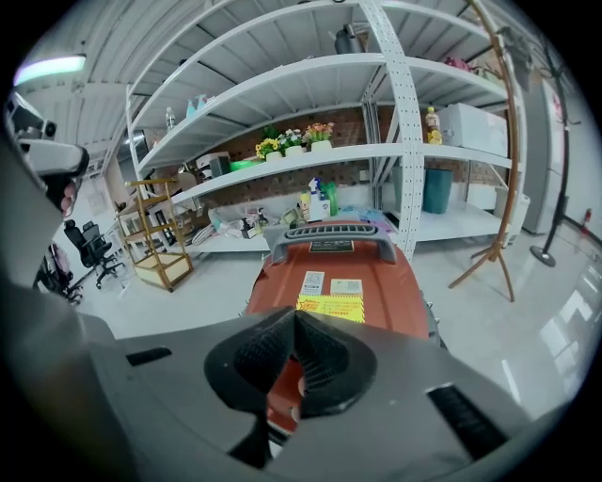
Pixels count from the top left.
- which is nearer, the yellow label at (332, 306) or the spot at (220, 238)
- the yellow label at (332, 306)
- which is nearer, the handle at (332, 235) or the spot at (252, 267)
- the handle at (332, 235)
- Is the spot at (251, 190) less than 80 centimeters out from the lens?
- no
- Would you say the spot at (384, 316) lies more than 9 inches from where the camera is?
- no
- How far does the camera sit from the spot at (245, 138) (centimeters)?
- approximately 113.3 centimeters
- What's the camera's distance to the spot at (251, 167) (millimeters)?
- approximately 639 millimeters
